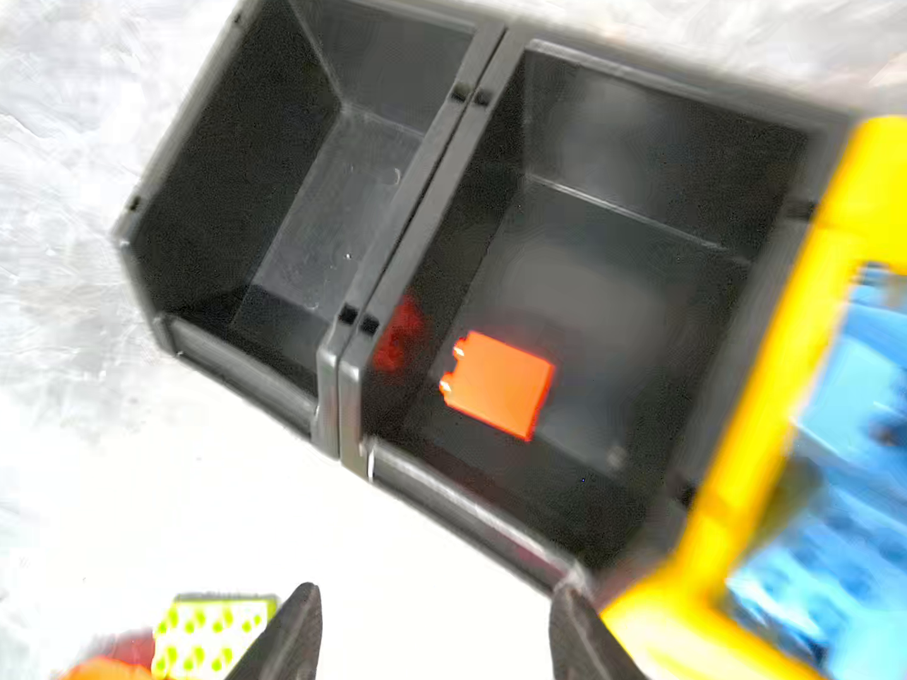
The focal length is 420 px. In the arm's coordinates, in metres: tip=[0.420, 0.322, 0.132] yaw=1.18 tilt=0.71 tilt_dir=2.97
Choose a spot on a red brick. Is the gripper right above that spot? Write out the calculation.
Red brick: at (497, 386)
Going straight down, the gripper lands at: (472, 539)
Error right in the image ≈ 0.012 m
Error up in the image ≈ 0.058 m
Image right, in the arm's axes = (cos(yaw), sin(yaw)) = (cos(1.18), sin(1.18)) = (0.381, 0.925)
Image up, in the arm's axes = (-sin(yaw), cos(yaw)) = (-0.925, 0.381)
Move = error right × image right + error up × image up = 0.012 × (0.381, 0.925) + 0.058 × (-0.925, 0.381) = (-0.049, 0.033) m
Goal = tip + move = (0.420, 0.322) + (-0.049, 0.033) = (0.371, 0.355) m
Distance to move = √((-0.049)² + 0.033²) = 0.059 m
Lined up (within 0.02 m)? 0.059 ≥ 0.02, so no
